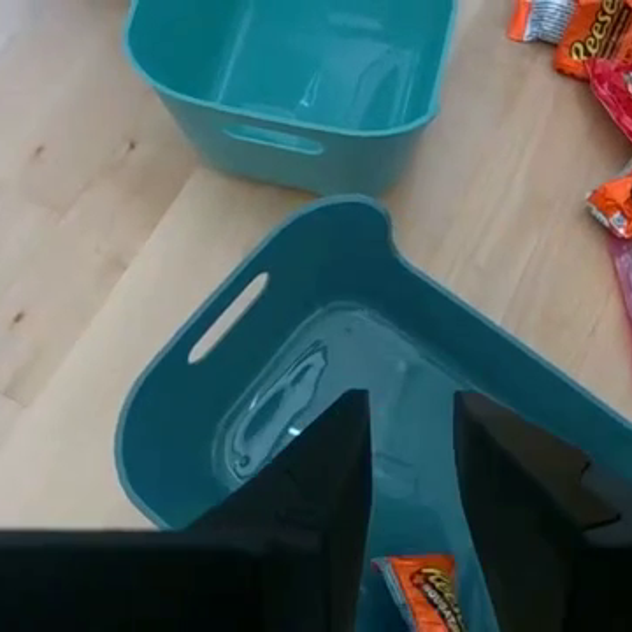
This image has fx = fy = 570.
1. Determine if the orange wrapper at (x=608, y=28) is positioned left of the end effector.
no
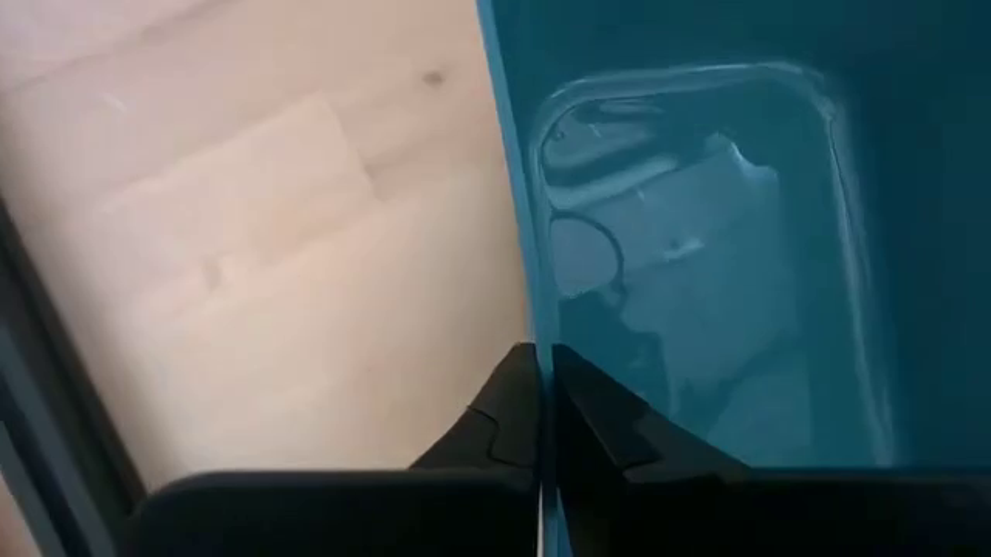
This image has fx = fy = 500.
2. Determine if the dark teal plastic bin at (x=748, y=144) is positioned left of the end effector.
no
